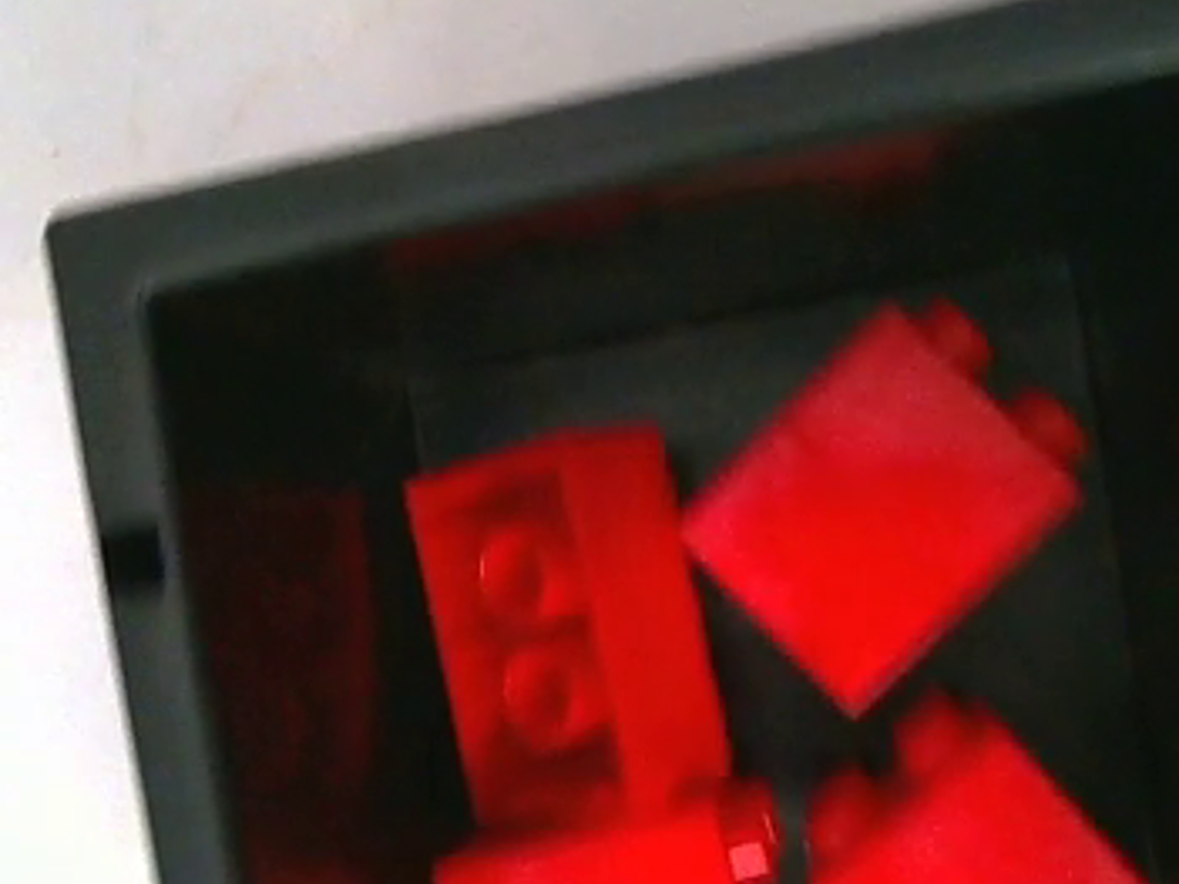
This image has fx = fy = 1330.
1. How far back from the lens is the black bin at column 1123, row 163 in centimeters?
13.7cm or so.
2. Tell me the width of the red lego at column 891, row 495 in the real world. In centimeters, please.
roughly 3.8cm
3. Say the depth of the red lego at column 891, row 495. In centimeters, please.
I'd say 16.0cm.
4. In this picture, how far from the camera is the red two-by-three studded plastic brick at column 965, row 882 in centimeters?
I'd estimate 16.0cm.
